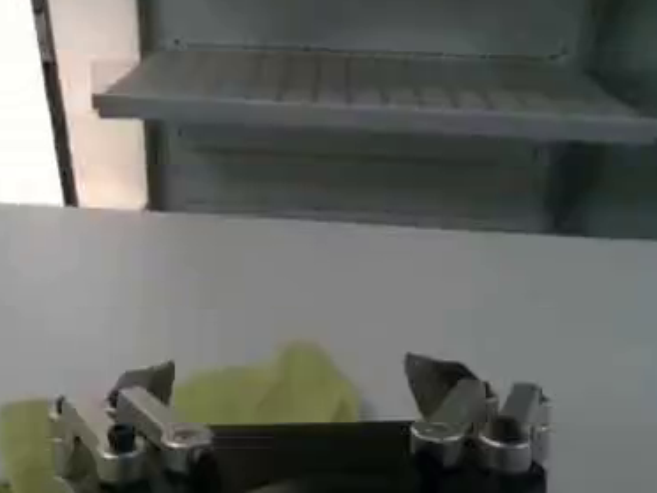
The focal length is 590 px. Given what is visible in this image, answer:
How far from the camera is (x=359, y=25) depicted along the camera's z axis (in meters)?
1.21

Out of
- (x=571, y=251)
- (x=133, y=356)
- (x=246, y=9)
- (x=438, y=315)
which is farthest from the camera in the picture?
(x=246, y=9)

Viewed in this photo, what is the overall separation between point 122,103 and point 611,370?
83.4 centimetres

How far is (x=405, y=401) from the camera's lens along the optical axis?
268 mm

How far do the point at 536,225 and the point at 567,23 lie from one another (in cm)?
42.7

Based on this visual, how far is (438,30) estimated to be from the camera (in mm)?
1213

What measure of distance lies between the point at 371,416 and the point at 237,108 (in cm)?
73.4

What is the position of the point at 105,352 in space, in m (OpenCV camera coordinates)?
(-0.111, 0.053, 0.282)

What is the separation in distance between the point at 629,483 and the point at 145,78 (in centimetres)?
97.5

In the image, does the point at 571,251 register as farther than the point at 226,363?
Yes

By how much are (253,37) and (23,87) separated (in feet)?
2.39

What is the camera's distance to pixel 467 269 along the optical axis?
1.235ft

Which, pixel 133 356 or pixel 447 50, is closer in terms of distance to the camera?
pixel 133 356

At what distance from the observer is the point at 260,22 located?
120.6cm

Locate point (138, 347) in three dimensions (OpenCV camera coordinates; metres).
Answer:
(-0.096, 0.051, 0.287)

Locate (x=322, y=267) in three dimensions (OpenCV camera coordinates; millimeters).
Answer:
(-5, 13, 367)

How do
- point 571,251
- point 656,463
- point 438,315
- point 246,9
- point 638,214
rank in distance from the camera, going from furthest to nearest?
point 246,9 → point 638,214 → point 571,251 → point 438,315 → point 656,463

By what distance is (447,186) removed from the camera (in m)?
1.33

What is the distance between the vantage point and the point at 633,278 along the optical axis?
38.1 cm

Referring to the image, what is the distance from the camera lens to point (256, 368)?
0.28 meters

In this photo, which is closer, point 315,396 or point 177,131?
point 315,396

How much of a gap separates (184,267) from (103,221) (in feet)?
0.29

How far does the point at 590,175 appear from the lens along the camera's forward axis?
48.15 inches
